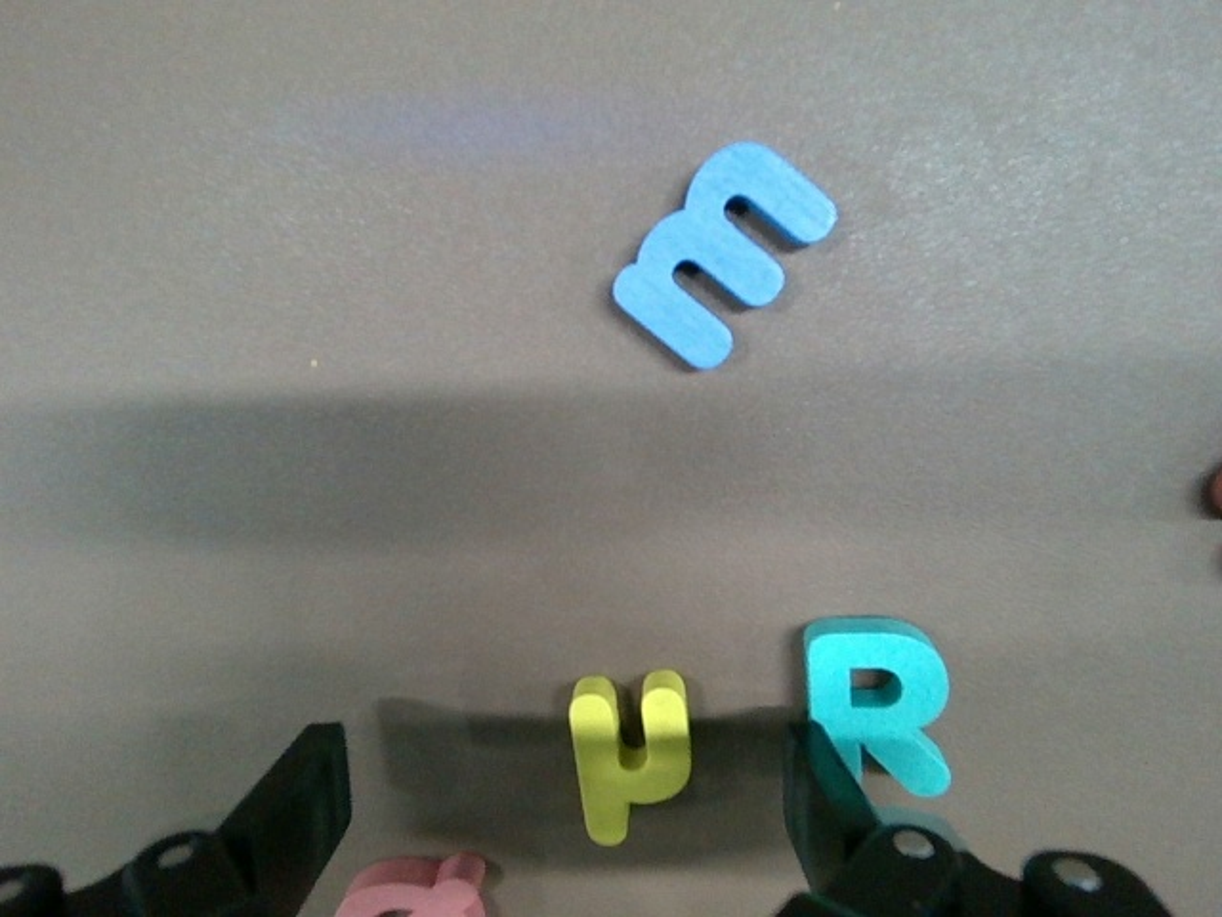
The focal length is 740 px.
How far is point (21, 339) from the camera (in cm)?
14.8
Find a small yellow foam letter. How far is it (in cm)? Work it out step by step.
Pixel: (621, 774)
Edges: (577, 763), (689, 753)
Size in the image = sqrt((689 - 577)**2 + (763 - 753)**2) = 112 px
Actual size ~ 2.2 cm
Depth = focal length * actual size / size in the image = 740 * 2.2 / 112 = 14.5 cm
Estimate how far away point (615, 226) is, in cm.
13.6
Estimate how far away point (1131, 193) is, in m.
0.13
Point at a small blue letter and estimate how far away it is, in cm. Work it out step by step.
Pixel: (875, 721)
Edges: (875, 617), (878, 762)
Size in the image = sqrt((878 - 875)**2 + (762 - 617)**2) = 145 px
Actual size ~ 2.8 cm
Depth = focal length * actual size / size in the image = 740 * 2.8 / 145 = 14.3 cm
